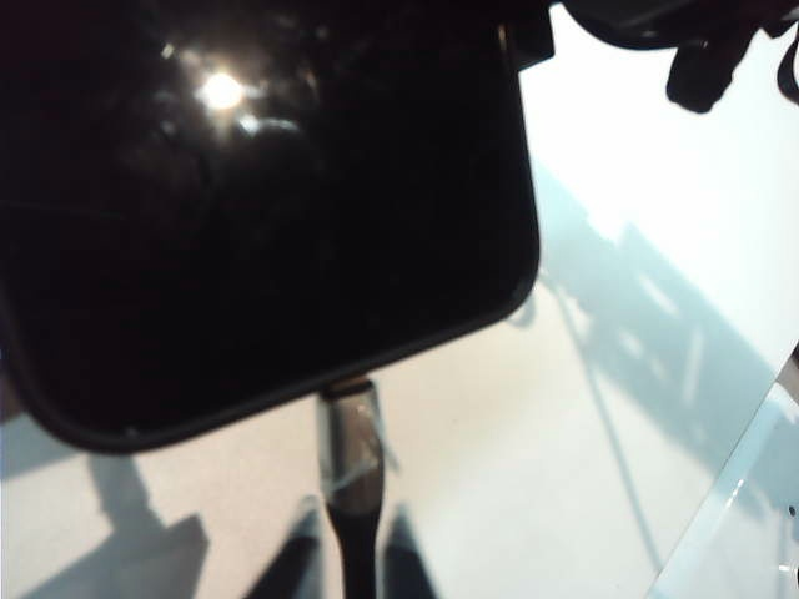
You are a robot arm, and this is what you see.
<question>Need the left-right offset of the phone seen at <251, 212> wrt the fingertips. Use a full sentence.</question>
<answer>Taken left-right from the claw, the phone seen at <251, 212> is located 0.4 inches left.</answer>
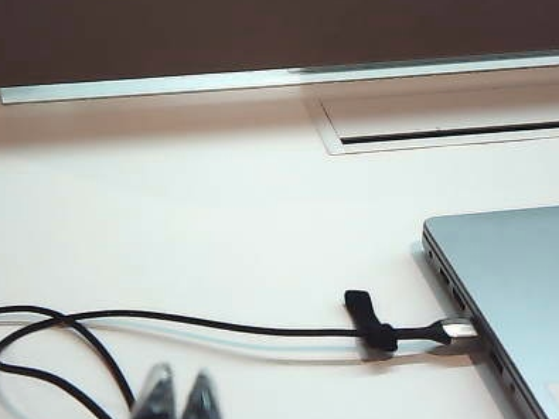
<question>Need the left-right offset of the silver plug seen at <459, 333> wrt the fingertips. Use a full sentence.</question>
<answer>Taken left-right from the claw, the silver plug seen at <459, 333> is located 4.4 inches right.</answer>
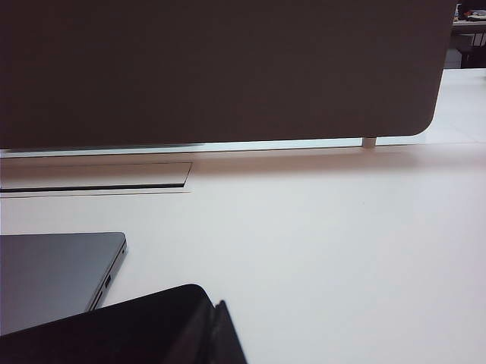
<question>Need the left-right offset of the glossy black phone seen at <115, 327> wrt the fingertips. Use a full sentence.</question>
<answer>Taken left-right from the claw, the glossy black phone seen at <115, 327> is located 4.0 inches left.</answer>
